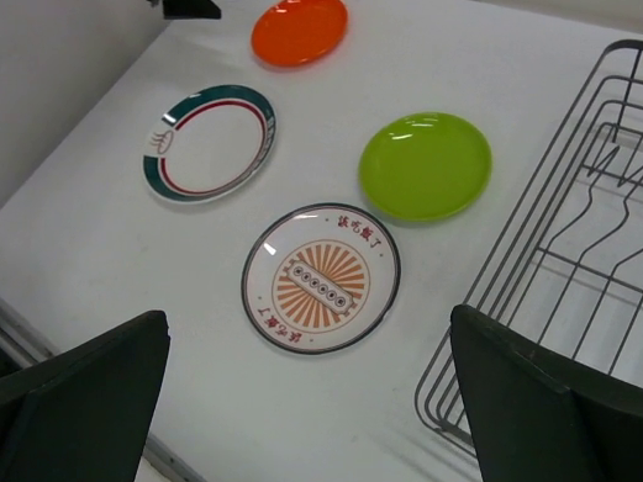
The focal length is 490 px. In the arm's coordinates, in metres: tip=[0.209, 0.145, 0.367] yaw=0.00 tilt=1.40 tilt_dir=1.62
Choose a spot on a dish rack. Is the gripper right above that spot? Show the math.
Dish rack: pixel (599, 270)
Going straight down, the gripper lands at: (414, 458)
Offset right in the image ~ 0.196 m
Offset up in the image ~ 0.163 m
Image right, in the arm's axes = (cos(yaw), sin(yaw)) = (cos(0.00), sin(0.00)) = (1.000, 0.000)
Image up, in the arm's axes = (-sin(yaw), cos(yaw)) = (0.000, 1.000)
Move = offset right * image right + offset up * image up = 0.196 * (1.000, 0.000) + 0.163 * (0.000, 1.000) = (0.196, 0.163) m
Goal = tip + move = (0.209, 0.145) + (0.196, 0.163) = (0.405, 0.308) m
Length of the move = sqrt(0.196**2 + 0.163**2) = 0.255 m
Lined up (within 0.02 m)? 0.255 >= 0.02, so no
